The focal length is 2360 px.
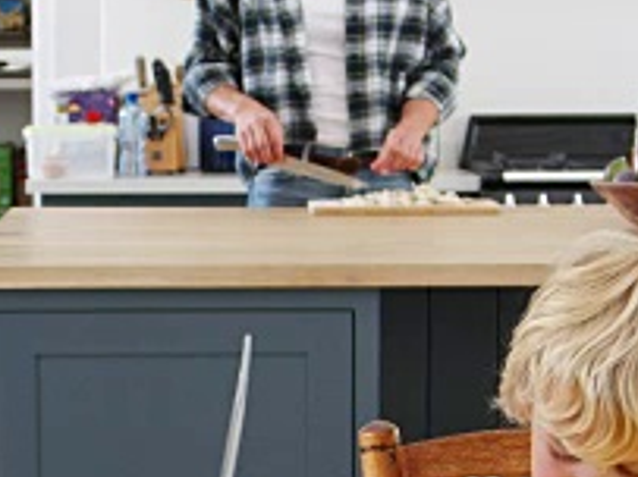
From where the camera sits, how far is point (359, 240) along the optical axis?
13.0 feet

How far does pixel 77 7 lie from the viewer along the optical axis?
7.01 meters

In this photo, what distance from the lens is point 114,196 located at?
232 inches

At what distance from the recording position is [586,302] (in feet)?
6.51

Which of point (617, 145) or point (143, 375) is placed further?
point (617, 145)

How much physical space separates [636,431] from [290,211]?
258 centimetres

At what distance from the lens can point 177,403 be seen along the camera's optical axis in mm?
3624

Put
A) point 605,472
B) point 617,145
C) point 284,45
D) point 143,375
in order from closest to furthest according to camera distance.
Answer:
point 605,472
point 143,375
point 284,45
point 617,145

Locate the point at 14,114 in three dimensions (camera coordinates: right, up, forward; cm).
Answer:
(-108, 44, 832)

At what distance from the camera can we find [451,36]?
5.17 meters

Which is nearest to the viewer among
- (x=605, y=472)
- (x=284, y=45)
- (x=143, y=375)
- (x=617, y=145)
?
(x=605, y=472)

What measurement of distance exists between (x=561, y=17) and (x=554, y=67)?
14cm

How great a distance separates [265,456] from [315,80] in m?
1.65

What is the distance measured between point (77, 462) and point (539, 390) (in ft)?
5.86

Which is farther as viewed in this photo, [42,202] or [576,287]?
[42,202]

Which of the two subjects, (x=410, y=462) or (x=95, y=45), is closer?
(x=410, y=462)

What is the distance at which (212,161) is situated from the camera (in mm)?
6269

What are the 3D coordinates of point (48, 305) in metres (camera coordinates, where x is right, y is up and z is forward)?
(-0.41, -0.10, 3.58)

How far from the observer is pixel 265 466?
3.65 m

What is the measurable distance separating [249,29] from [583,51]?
1.74 metres

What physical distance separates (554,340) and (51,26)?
5.21 m

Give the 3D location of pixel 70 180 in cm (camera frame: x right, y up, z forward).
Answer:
(-62, 15, 589)

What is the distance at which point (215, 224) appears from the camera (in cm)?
424
